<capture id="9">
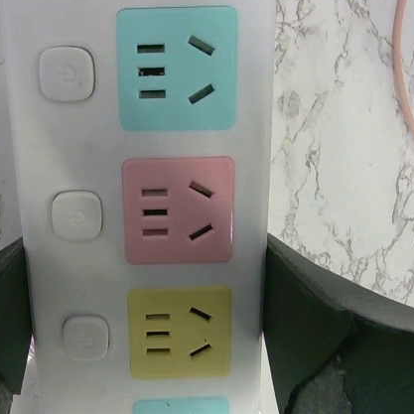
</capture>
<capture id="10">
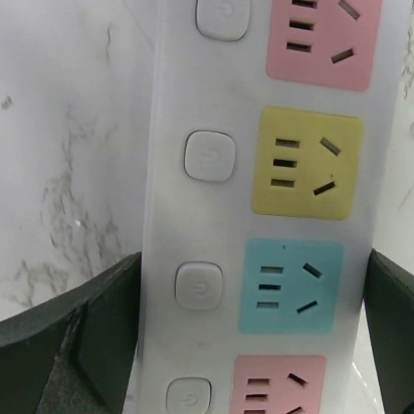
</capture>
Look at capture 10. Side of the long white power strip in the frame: right.
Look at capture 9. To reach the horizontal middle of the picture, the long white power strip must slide right.
